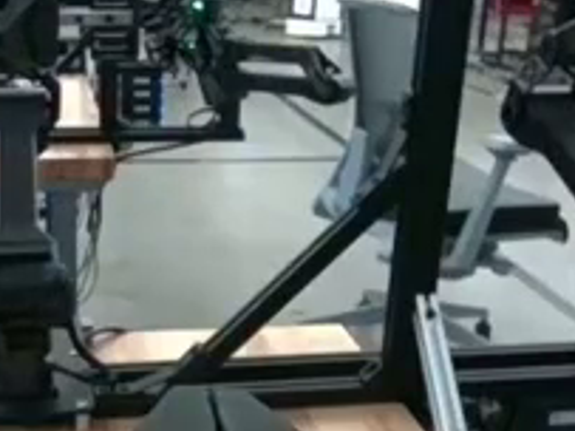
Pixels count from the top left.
**Give me the range from the camera to the point at (460, 353). Answer in cm. Answer in a sentence.**
That's 96 centimeters.

**Which is closer to where the photo was taken from, the point at (69, 406) or the point at (284, 148)? Answer in a sentence.**
The point at (69, 406) is closer to the camera.

**Which object has the greater depth, the point at (154, 188) or the point at (417, 304)? Answer in a sentence.**
The point at (154, 188), it's more distant.

**What's the depth of the point at (480, 372) in this frame (cm)? Tell me briefly.**
Around 94 centimeters.

**please estimate depth for the point at (491, 194)
Answer in cm. Answer in a sentence.**
It's roughly 255 centimeters from the lens.

